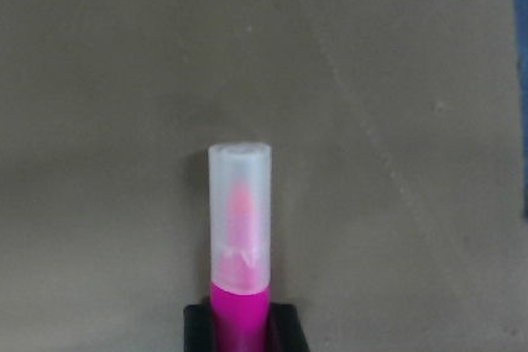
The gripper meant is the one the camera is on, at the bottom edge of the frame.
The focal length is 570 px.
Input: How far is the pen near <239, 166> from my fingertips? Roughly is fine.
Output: 6 centimetres
